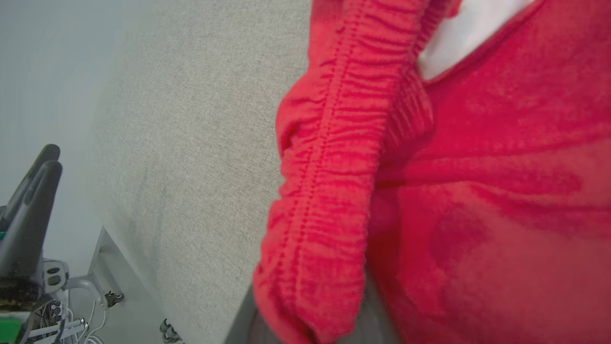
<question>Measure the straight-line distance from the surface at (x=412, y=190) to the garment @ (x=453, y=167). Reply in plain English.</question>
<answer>Roughly 1.7 cm.</answer>
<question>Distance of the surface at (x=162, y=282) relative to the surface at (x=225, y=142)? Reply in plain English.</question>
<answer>About 14.1 cm.</answer>
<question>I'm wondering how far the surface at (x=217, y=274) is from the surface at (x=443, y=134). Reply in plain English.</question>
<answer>About 16.6 cm.</answer>
